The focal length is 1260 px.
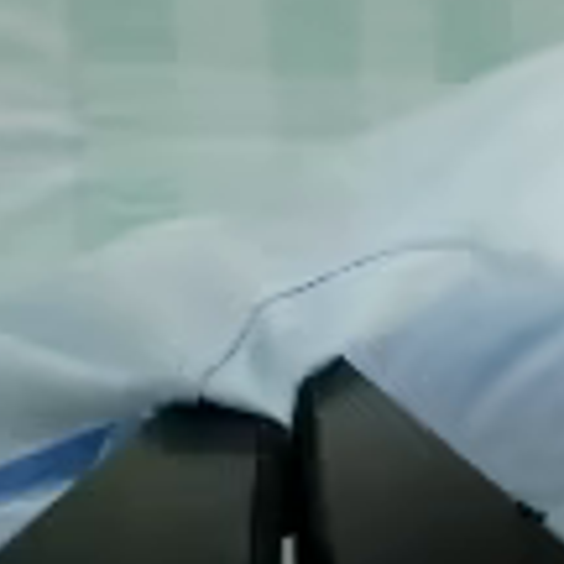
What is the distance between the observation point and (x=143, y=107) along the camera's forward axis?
407 millimetres

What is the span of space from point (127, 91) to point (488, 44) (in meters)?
0.161

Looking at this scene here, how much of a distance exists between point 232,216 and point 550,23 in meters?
0.178

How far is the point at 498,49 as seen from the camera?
1.621 feet

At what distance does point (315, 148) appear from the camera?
1.457 feet

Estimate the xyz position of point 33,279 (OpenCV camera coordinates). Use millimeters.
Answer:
(-75, -1, 384)

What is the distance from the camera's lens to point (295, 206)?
0.434m

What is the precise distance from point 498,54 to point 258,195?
12.9cm

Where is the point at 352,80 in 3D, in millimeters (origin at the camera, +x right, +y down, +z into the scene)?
(26, -73, 454)

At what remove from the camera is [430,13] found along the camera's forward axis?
0.475 meters

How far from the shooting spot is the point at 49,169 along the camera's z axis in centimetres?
38.9

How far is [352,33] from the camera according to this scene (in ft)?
1.493

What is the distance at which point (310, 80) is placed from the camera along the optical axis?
0.444 meters

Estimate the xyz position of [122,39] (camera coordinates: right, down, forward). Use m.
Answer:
(-0.052, -0.079, 0.404)

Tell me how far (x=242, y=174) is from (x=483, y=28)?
0.129 meters

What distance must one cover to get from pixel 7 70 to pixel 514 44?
21.4 centimetres

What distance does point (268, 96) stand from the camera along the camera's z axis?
0.434m
